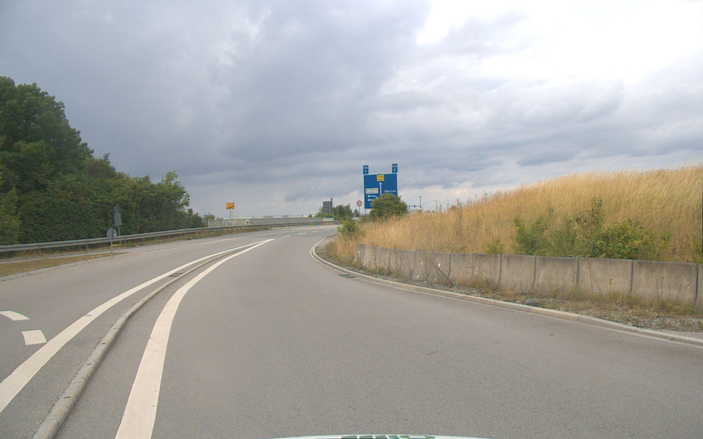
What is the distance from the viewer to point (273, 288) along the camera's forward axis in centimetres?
1498

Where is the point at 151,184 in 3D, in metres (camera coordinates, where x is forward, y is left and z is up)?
(55.04, 19.20, 2.83)

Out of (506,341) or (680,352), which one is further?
(506,341)

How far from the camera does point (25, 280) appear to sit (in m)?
18.8

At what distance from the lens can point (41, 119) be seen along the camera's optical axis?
48256mm

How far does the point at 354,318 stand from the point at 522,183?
47.6 ft

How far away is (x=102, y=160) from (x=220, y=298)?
5895 cm

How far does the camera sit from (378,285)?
51.0ft

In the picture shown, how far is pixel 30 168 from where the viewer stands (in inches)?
1823

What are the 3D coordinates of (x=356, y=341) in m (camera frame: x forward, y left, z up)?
(7.69, 0.01, -1.55)

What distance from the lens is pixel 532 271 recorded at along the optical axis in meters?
11.8

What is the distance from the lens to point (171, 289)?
49.3 ft

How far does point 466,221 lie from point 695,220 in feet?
27.4

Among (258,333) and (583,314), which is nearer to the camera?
(258,333)

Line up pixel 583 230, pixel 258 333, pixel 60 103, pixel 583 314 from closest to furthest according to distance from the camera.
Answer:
pixel 258 333 → pixel 583 314 → pixel 583 230 → pixel 60 103

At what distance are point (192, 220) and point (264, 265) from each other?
38.1 m

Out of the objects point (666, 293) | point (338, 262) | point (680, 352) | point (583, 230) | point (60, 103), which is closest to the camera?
point (680, 352)

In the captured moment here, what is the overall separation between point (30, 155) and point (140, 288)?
36.2 metres

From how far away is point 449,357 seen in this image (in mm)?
6653

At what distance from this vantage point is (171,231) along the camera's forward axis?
56732 millimetres

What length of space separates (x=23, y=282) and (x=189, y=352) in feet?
45.1

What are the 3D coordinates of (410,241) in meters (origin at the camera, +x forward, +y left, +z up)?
(19.81, -1.78, -0.81)

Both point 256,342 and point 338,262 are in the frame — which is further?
point 338,262
